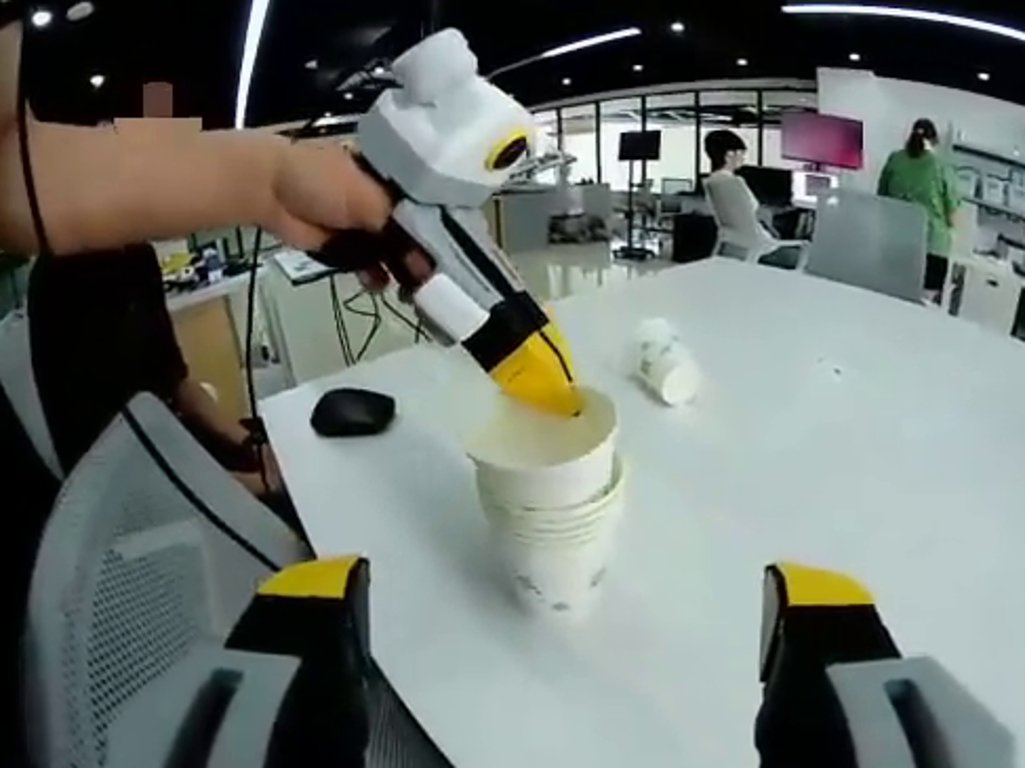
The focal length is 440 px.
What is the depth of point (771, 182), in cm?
392.5
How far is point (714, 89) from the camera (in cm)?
469.3
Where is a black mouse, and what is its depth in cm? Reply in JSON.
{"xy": [346, 411], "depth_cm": 42.6}
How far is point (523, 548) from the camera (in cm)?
19.7
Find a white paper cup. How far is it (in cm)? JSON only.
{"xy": [539, 463], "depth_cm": 17.7}
